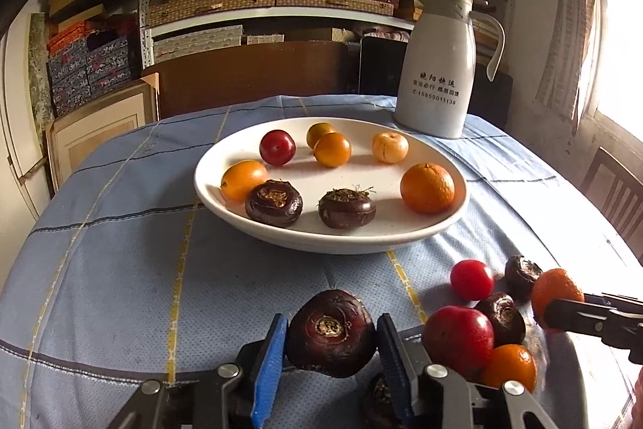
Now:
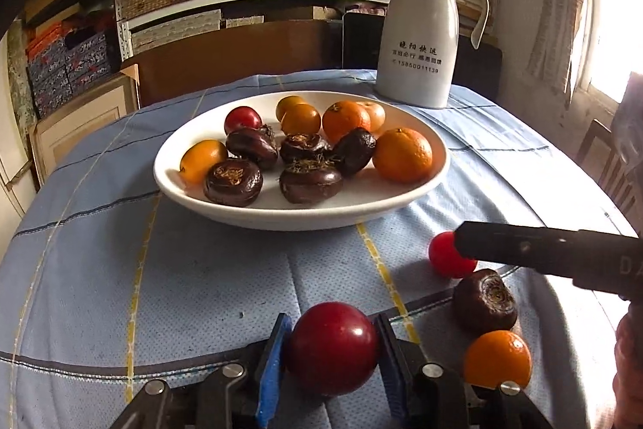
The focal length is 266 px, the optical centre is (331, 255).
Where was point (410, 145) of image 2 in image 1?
[436, 180]
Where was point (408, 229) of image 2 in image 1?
[432, 256]
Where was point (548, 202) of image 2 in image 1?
[555, 232]
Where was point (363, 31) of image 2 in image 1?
[380, 55]
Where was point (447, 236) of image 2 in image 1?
[466, 263]
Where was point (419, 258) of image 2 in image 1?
[442, 282]
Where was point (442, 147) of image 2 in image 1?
[462, 181]
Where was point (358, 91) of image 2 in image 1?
[379, 119]
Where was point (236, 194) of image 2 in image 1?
[280, 216]
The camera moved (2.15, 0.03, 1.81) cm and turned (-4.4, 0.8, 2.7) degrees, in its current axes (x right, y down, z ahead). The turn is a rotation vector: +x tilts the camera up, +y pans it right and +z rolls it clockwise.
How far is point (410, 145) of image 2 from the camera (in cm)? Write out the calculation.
Same point in image 1: (436, 180)
Lens distortion: too large to triangulate
Estimated depth ≈ 17.1 cm
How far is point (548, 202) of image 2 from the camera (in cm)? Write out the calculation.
Same point in image 1: (555, 232)
Lens distortion: too large to triangulate
Estimated depth ≈ 22.6 cm
